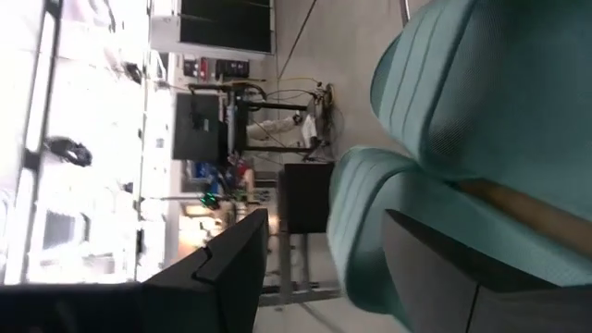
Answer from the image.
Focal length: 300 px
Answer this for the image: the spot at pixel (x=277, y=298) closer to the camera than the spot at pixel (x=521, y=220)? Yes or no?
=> No
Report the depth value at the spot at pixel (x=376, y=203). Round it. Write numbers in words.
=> Eighteen centimetres
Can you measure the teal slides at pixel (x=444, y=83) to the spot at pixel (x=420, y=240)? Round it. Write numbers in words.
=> Ten centimetres
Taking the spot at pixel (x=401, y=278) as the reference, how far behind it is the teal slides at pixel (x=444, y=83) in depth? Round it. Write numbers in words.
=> Six centimetres
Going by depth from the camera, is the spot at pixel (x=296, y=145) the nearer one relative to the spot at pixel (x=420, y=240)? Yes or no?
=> No
